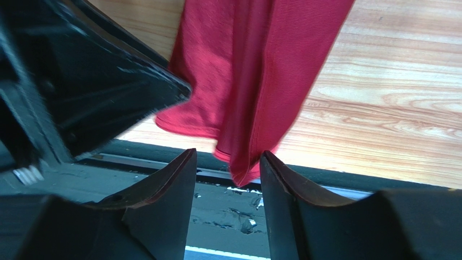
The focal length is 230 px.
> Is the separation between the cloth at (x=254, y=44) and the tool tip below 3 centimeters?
No.
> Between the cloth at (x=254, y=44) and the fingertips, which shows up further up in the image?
The cloth at (x=254, y=44).
